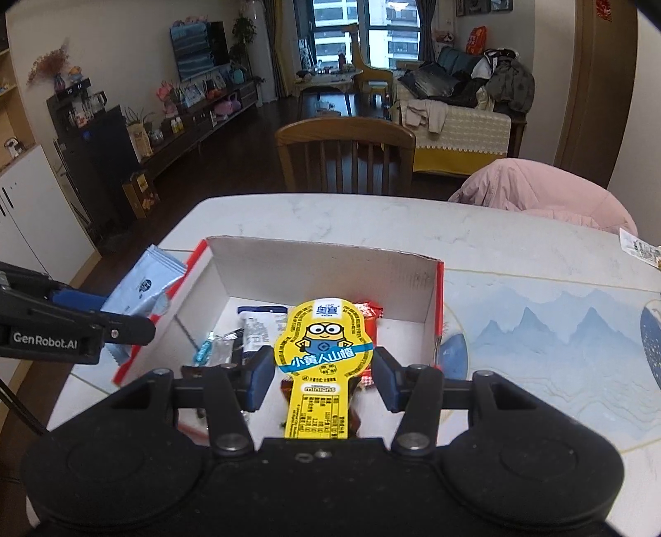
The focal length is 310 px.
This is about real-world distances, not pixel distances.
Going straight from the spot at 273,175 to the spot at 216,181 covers 0.487 m.
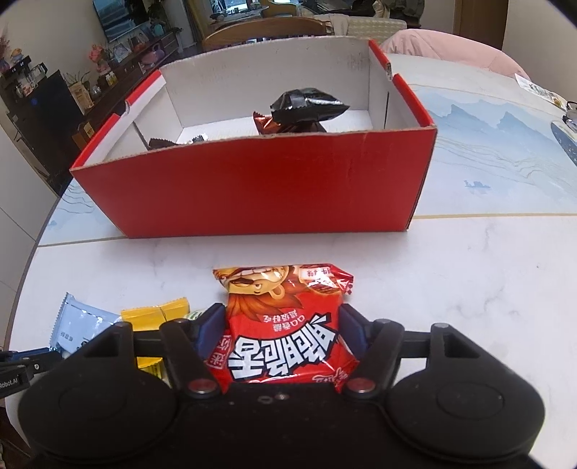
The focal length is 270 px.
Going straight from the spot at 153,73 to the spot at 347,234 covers 0.312 m.
